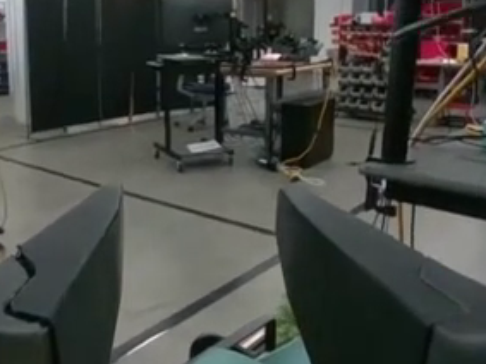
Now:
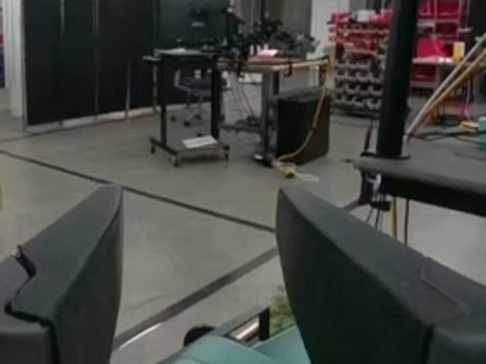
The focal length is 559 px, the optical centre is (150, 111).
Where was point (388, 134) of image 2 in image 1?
[393, 139]
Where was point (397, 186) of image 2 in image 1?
[403, 191]
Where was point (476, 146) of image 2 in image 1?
[481, 150]
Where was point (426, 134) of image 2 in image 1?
[431, 138]
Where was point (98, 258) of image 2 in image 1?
on the gripper
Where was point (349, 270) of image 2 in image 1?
on the gripper
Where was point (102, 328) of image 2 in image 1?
on the gripper
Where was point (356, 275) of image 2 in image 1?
on the gripper
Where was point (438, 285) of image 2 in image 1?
on the gripper
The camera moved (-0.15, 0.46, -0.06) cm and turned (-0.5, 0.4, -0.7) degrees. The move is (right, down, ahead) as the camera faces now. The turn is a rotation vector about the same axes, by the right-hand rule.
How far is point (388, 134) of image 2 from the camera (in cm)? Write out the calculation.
In image 1: (393, 139)
Lens distortion: small
Without the rotation = (393, 139) rotated by (0.5, -0.4, 0.7) degrees = (388, 137)
Shift in y = 137 - 134 = 3 px, too small to triangulate
Depth by eye: about 106.2 cm
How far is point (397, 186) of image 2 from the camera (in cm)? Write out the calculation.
In image 1: (403, 191)
Lens distortion: small
Without the rotation = (403, 191) rotated by (0.5, -0.4, 0.7) degrees = (397, 189)
Shift in y = 189 - 186 = 3 px, too small to triangulate
Depth by eye: about 100.0 cm
